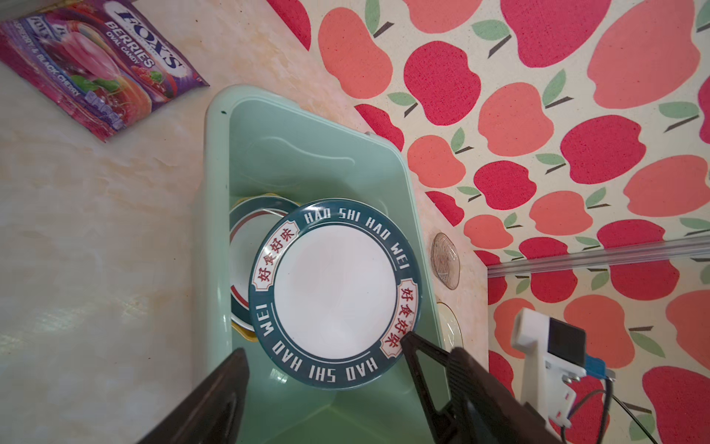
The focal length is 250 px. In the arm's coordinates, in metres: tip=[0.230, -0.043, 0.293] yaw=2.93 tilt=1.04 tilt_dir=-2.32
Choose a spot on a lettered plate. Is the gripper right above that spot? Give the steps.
Lettered plate: at (334, 285)
Where the gripper would land: (188, 336)
Error right in the image ≈ 0.098 m
Error up in the image ≈ 0.047 m
Image right, in the arm's axes = (cos(yaw), sin(yaw)) = (cos(2.93), sin(2.93)) = (-0.978, 0.210)
Image up, in the arm's axes = (-sin(yaw), cos(yaw)) = (-0.210, -0.978)
Move = error right * image right + error up * image up = 0.098 * (-0.978, 0.210) + 0.047 * (-0.210, -0.978) = (-0.106, -0.025) m
New position = tip + move = (0.230, -0.043) + (-0.106, -0.025) = (0.124, -0.068) m
Distance to move = sqrt((-0.106)^2 + (-0.025)^2) = 0.109 m
Lined up (within 0.02 m)? 0.109 >= 0.02, so no
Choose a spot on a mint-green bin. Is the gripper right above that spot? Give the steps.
Mint-green bin: at (277, 150)
Where the gripper would land: (188, 336)
Error right in the image ≈ 0.028 m
Error up in the image ≈ 0.184 m
Image right, in the arm's axes = (cos(yaw), sin(yaw)) = (cos(2.93), sin(2.93)) = (-0.978, 0.210)
Image up, in the arm's axes = (-sin(yaw), cos(yaw)) = (-0.210, -0.978)
Move = error right * image right + error up * image up = 0.028 * (-0.978, 0.210) + 0.184 * (-0.210, -0.978) = (-0.066, -0.174) m
New position = tip + move = (0.230, -0.043) + (-0.066, -0.174) = (0.164, -0.217) m
Distance to move = sqrt((-0.066)^2 + (-0.174)^2) = 0.186 m
Lined up (within 0.02 m)? 0.186 >= 0.02, so no
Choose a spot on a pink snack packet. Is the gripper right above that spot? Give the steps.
Pink snack packet: at (87, 50)
Where the gripper would land: (188, 336)
Error right in the image ≈ -0.155 m
Error up in the image ≈ 0.271 m
Image right, in the arm's axes = (cos(yaw), sin(yaw)) = (cos(2.93), sin(2.93)) = (-0.978, 0.210)
Image up, in the arm's axes = (-sin(yaw), cos(yaw)) = (-0.210, -0.978)
Move = error right * image right + error up * image up = -0.155 * (-0.978, 0.210) + 0.271 * (-0.210, -0.978) = (0.095, -0.298) m
New position = tip + move = (0.230, -0.043) + (0.095, -0.298) = (0.325, -0.341) m
Distance to move = sqrt(0.095^2 + (-0.298)^2) = 0.313 m
Lined up (within 0.02 m)? 0.313 >= 0.02, so no
